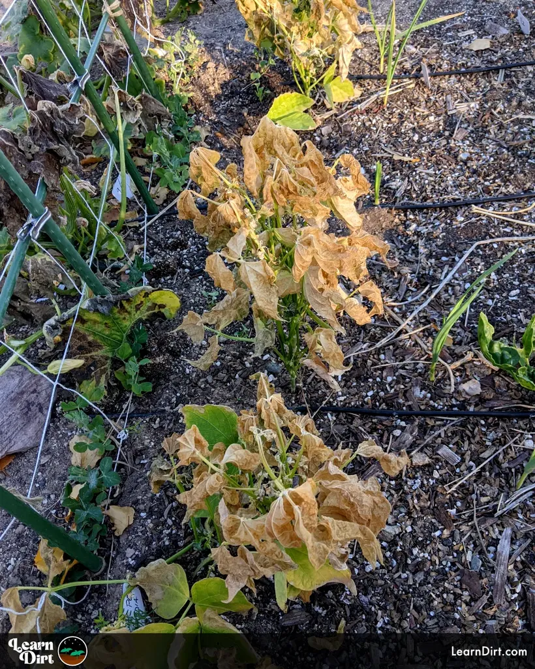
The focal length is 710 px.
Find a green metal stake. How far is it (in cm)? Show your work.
Position in the image: (137, 57)
Edge pixels: (117, 15), (162, 103)
Apparent span = √((162 − 117)² + (103 − 15)²) = 99 px
Physical span ≈ 12.9 cm
Distance from the camera = focal length × physical span / apparent span = 710 × 12.9 / 99 = 92.5 cm
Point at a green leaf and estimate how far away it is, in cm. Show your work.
Position in the image: (109, 324)
Edge pixels: (51, 346), (174, 293)
Apparent span = √((174 − 51)² + (346 − 293)²) = 134 px
Physical span ≈ 14.1 cm
Distance from the camera = focal length × physical span / apparent span = 710 × 14.1 / 134 = 74.7 cm
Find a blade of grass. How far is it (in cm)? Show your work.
Position in the image: (122, 166)
Edge pixels: (116, 89), (121, 230)
Apparent span = √((121 − 116)² + (230 − 89)²) = 141 px
Physical span ≈ 16.6 cm
Distance from the camera = focal length × physical span / apparent span = 710 × 16.6 / 141 = 83.6 cm
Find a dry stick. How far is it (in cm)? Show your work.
Position in the image: (502, 566)
Edge pixels: (497, 606), (507, 527)
Apparent span = √((507 − 497)² + (606 − 527)²) = 80 px
Physical span ≈ 6.8 cm
Distance from the camera = focal length × physical span / apparent span = 710 × 6.8 / 80 = 60.4 cm
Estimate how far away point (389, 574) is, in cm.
62.4
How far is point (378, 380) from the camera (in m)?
0.74
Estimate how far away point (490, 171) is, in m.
0.89
